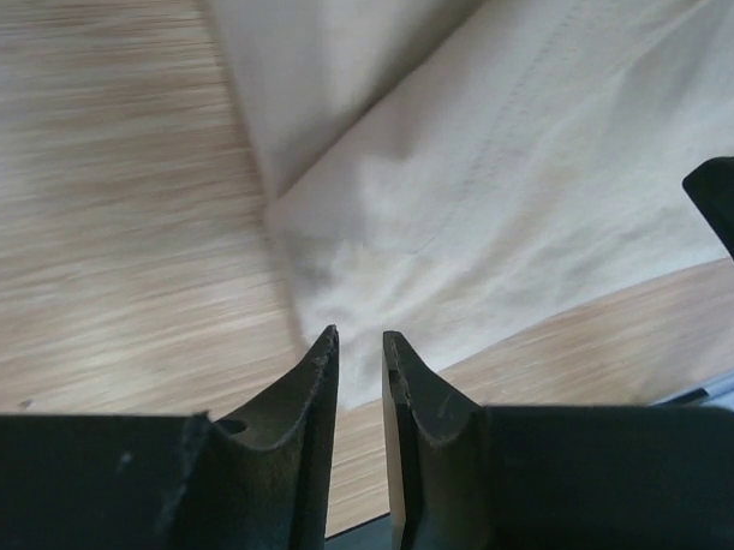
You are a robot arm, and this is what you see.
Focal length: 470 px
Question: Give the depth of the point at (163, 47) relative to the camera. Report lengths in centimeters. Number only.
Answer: 11.1

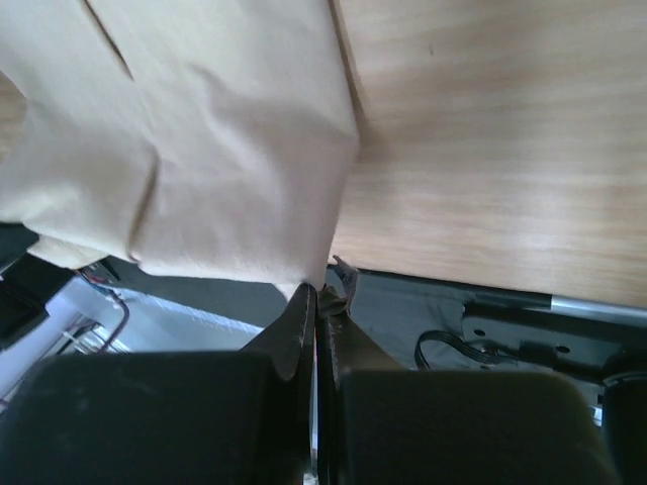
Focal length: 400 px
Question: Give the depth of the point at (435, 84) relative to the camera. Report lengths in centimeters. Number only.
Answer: 13.8

